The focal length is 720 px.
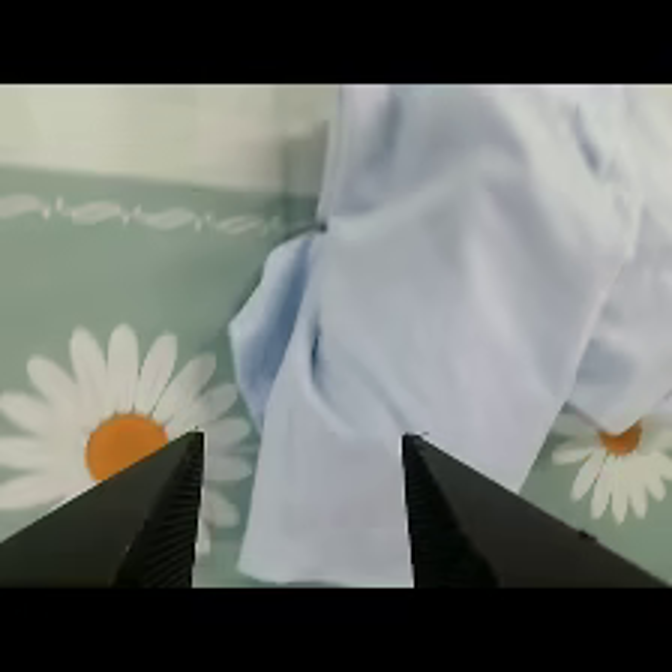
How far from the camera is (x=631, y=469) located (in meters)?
0.47

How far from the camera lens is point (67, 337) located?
318 mm

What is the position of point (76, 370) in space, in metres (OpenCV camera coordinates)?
(-0.104, 0.010, 0.318)

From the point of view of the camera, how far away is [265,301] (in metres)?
0.36

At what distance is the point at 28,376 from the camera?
30.9 centimetres

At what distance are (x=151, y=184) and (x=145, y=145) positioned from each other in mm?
19

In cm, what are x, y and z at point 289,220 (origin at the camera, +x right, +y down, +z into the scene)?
(-1.2, -6.6, 37.2)

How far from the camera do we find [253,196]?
1.195ft

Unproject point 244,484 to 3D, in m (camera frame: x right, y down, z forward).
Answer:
(-0.033, 0.066, 0.349)

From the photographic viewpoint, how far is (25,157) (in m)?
0.32

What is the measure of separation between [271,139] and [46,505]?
0.683 feet

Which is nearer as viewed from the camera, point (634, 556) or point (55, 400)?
point (55, 400)

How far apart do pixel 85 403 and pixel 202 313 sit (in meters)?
0.07

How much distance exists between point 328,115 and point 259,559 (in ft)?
0.77

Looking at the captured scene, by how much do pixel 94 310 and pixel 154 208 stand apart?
0.06m

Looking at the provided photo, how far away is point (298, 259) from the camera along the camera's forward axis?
367 mm

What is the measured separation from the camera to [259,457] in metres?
0.33

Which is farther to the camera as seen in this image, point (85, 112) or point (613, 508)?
point (613, 508)

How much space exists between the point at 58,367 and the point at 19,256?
51 mm

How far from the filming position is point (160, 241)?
340 mm
